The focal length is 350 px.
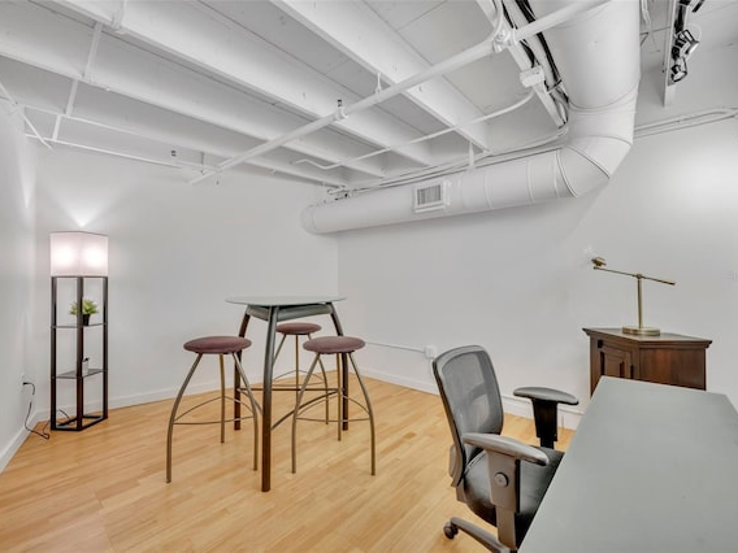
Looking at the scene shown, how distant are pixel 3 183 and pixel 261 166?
223cm

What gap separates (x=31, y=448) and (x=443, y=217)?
4.02m

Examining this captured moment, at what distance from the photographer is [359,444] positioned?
2708 millimetres

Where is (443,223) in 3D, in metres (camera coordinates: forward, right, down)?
(3.86, 0.81, -0.58)

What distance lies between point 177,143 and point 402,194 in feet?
6.99

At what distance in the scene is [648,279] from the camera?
2478 millimetres

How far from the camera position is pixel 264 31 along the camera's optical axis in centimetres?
205

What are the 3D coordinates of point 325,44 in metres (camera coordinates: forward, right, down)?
(2.18, -0.28, -1.45)

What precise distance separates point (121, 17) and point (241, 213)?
8.55ft

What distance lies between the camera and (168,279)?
3573 mm

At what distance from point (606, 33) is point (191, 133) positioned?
312cm

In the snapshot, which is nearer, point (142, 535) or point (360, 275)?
point (142, 535)

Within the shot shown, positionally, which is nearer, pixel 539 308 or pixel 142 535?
pixel 142 535

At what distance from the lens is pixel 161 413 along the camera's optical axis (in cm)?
319

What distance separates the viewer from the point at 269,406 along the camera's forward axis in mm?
2103

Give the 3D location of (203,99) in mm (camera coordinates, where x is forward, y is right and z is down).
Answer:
(2557, -1238, -1320)

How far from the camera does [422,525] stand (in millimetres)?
1842

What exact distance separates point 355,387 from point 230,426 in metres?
1.55

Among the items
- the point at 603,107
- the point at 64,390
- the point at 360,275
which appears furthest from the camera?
the point at 360,275

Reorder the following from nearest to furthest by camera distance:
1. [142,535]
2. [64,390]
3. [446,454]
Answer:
[142,535], [446,454], [64,390]

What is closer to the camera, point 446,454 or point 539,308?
point 446,454

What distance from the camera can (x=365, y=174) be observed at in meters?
4.55

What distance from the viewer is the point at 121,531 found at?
5.68 ft
